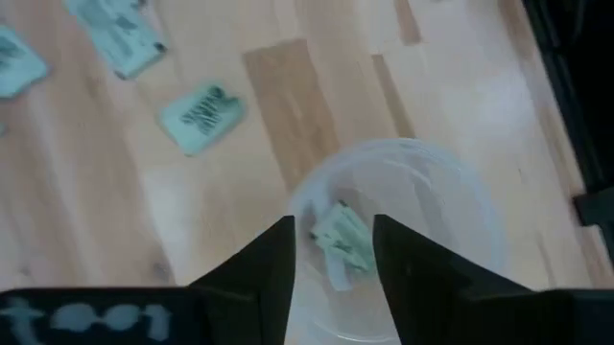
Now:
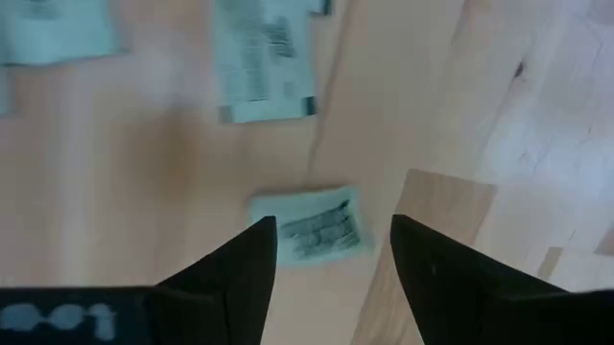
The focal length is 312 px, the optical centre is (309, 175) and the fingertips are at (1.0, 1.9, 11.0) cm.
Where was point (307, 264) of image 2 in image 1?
[213, 140]
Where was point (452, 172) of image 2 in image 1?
[269, 41]
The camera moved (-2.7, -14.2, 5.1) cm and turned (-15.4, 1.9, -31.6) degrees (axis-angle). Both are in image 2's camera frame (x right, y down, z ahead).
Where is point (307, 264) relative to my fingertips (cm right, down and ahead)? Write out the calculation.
In image 1: (213, 140)
Lens distortion: small
With the camera's turn undone = (213, 140) rotated by (15.4, -1.9, 31.6) degrees = (253, -1)
Disparity in y = -1 - 264 = -265 px
Pixels from centre = -1 - 175 = -176 px
Depth = (focal length * move down - pixels from centre * move ahead) / disparity = (312 * (-14.2) - (-176) * 5.1) / (-265) = (-4430.4 - (-897.6)) / (-265) = -3532.8 / (-265) = 13.3 cm
Right of the camera = (x - centre x) * depth / focal length = (307 - 309) * 13.3 / 312 = -0.1 cm
Down from the camera = (y - centre y) * depth / focal length = (264 - 175) * 13.3 / 312 = 3.8 cm
Offset = (right, down, depth) - fingertips = (-0.1, 3.8, 13.3) - (1.0, 1.9, 11.0) = (-1.1, 1.9, 2.3) cm
Between the fingers? no
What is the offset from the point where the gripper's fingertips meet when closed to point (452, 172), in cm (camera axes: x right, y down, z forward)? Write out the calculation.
In image 1: (269, 41)
Lens distortion: small
With the camera's turn undone = (269, 41) rotated by (15.4, -1.9, 31.6) degrees = (366, -75)
Disparity in y = -75 - 172 = -247 px
Pixels from centre = -75 - 175 = -250 px
Depth = (focal length * move down - pixels from centre * move ahead) / disparity = (312 * (-14.2) - (-250) * 5.1) / (-247) = (-4430.4 - (-1275)) / (-247) = -3155.4 / (-247) = 12.8 cm
Right of the camera = (x - centre x) * depth / focal length = (452 - 309) * 12.8 / 312 = 5.9 cm
Down from the camera = (y - centre y) * depth / focal length = (172 - 175) * 12.8 / 312 = -0.1 cm
Offset = (right, down, depth) - fingertips = (5.9, -0.1, 12.8) - (1.0, 1.9, 11.0) = (4.9, -2.0, 1.8) cm
Between the fingers? no
